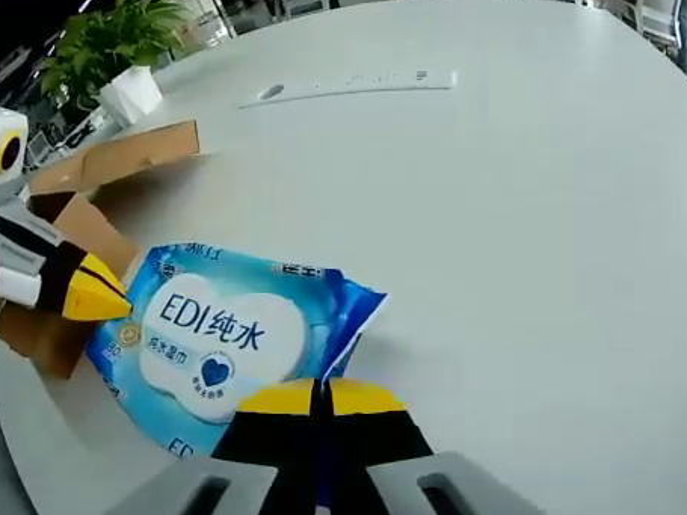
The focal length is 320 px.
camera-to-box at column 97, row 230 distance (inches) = 8.8
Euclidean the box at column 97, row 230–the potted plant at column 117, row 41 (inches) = 21.8
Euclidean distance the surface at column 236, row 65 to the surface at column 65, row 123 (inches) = 104.8
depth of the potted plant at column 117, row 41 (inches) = 17.1
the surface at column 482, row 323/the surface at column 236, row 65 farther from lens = surface at column 236, row 65
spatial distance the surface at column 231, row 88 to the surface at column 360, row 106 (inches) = 12.2
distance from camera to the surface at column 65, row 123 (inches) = 72.0
